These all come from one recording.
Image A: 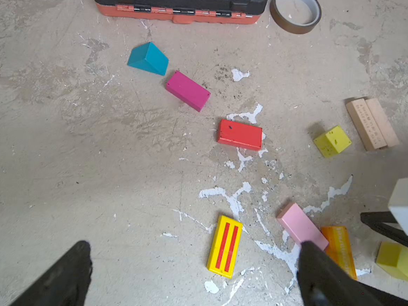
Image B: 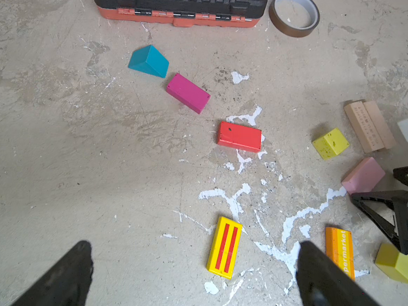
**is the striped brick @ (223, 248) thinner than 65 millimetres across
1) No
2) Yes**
2

